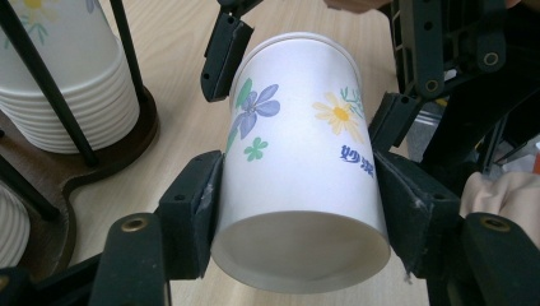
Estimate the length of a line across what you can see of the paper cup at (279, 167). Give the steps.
Physical size ≈ 4.5 cm
Edge pixels: (223, 177), (371, 151)
Apparent size = sqrt((371 - 223)^2 + (177 - 151)^2) = 150 px
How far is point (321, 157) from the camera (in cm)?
7.1
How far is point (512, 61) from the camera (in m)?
0.32
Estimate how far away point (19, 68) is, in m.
0.13
